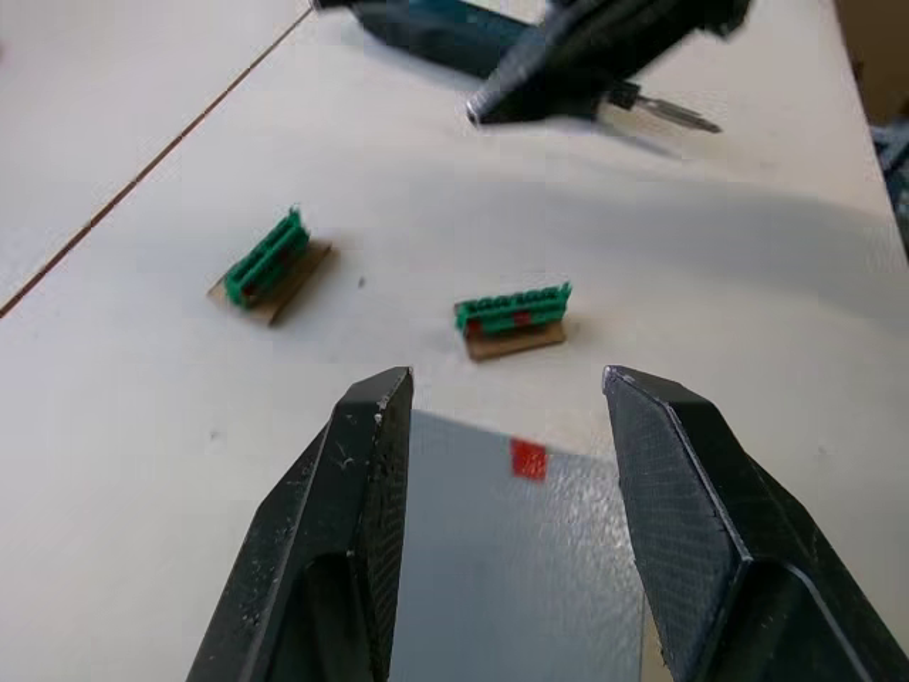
[INFO] the green terminal block located at <253, 277> grasp width: 17 mm
[INFO] the green terminal block located at <253, 277> z-depth: 222 mm
